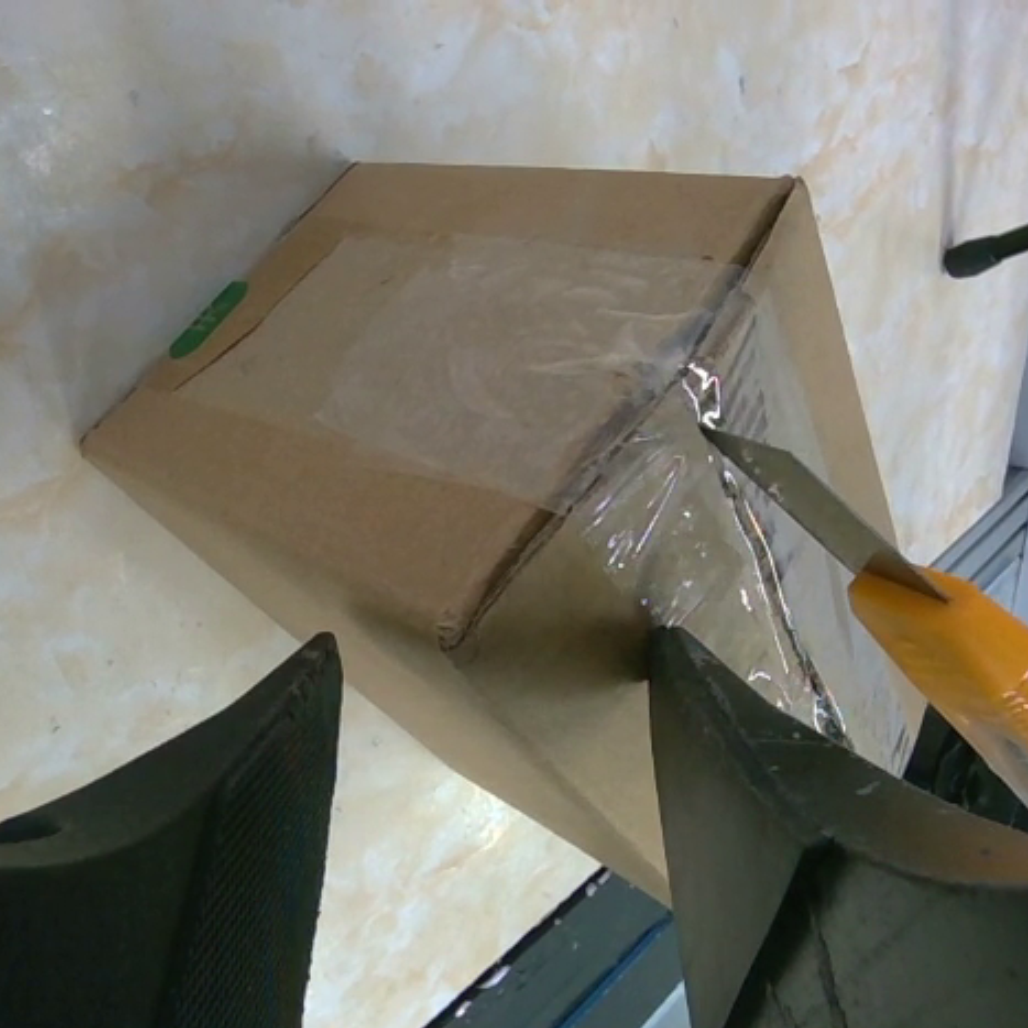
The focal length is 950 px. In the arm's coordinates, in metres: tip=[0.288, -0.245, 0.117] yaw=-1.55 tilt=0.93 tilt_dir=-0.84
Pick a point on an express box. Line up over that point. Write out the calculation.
Express box: pixel (432, 421)
Going straight down, the gripper lands at: (499, 651)
Error right in the image ≈ 0.000 m
Error up in the image ≈ 0.034 m
Image right, in the arm's axes = (cos(yaw), sin(yaw)) = (cos(-1.55), sin(-1.55)) = (0.021, -1.000)
Image up, in the arm's axes = (-sin(yaw), cos(yaw)) = (1.000, 0.021)
Move = error right * image right + error up * image up = 0.000 * (0.021, -1.000) + 0.034 * (1.000, 0.021) = (0.034, 0.001) m
New position = tip + move = (0.288, -0.245) + (0.034, 0.001) = (0.322, -0.244) m
Length of the move = sqrt(0.034^2 + 0.001^2) = 0.034 m
Lined up before the move (within 0.02 m)? 0.034 >= 0.02, so no
